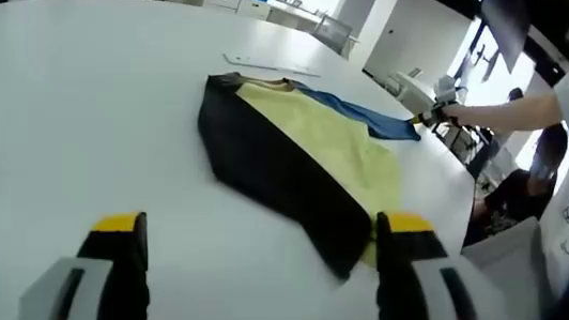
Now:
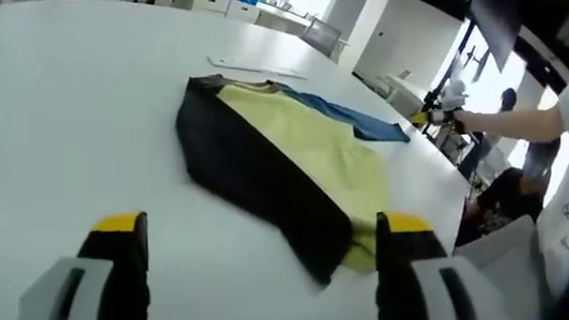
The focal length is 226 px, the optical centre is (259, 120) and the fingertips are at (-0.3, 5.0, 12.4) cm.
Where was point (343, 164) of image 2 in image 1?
[360, 162]
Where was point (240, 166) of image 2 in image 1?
[263, 165]
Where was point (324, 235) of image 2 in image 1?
[345, 232]
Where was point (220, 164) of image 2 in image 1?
[243, 162]
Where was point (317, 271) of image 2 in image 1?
[338, 267]
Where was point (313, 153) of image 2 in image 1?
[332, 152]
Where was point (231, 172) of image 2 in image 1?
[255, 171]
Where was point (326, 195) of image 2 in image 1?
[348, 193]
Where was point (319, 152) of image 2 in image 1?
[337, 150]
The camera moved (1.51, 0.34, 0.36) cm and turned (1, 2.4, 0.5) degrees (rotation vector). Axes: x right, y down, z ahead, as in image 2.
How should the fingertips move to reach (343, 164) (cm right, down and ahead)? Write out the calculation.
In image 1: (360, 162)
Lens distortion: small
With the camera's turn undone = (360, 162) rotated by (-1, -2.4, -0.5) degrees = (350, 164)
Shift in x = 350 - 343 = 7 px, too small to triangulate
Estimated depth ≈ 32.2 cm
Right of the camera ≈ 12.8 cm
Down from the camera ≈ 6.7 cm
Offset = (right, down, depth) - fingertips = (12.8, 6.7, 32.2) - (-0.3, 5.0, 12.4) = (13.1, 1.7, 19.8) cm
Between the fingers? no
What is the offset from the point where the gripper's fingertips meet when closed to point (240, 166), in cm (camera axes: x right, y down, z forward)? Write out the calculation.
In image 1: (263, 165)
Lens distortion: small
With the camera's turn undone = (263, 165) rotated by (-1, -2.4, -0.5) degrees = (254, 169)
Shift in x = 254 - 240 = 14 px
Pixels from centre = 254 - 259 = -5 px
Depth = (focal length · move right - pixels from centre · move ahead) / shift = (226 · 1.51 - (-5) · 0.36) / 14 = (341.26 - (-1.8)) / 14 = 343.06 / 14 = 24.5 cm
Right of the camera ≈ -2.2 cm
Down from the camera ≈ 5.1 cm
Offset = (right, down, depth) - fingertips = (-2.2, 5.1, 24.5) - (-0.3, 5.0, 12.4) = (-1.9, 0.1, 12.1) cm
Between the fingers? no
